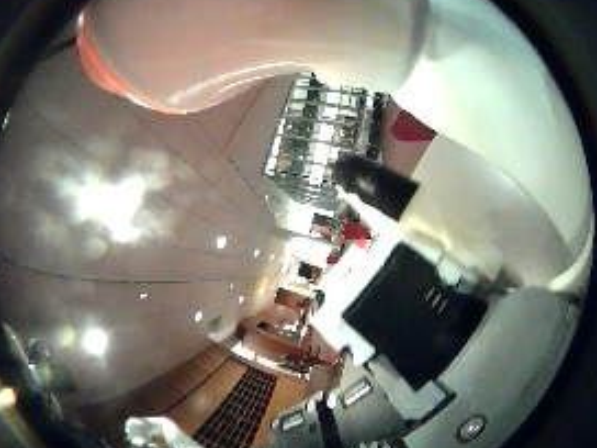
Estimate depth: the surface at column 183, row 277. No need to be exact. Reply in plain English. I'd estimate 2.4 m.
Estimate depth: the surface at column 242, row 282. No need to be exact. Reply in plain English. I'd estimate 4.3 m.
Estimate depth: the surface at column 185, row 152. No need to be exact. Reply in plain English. I'd estimate 1.9 m.
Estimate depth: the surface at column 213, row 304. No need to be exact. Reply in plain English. I'd estimate 3.3 m.
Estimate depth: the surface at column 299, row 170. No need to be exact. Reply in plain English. I'd estimate 4.8 m.
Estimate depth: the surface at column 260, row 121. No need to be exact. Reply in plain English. I'd estimate 3.2 m.
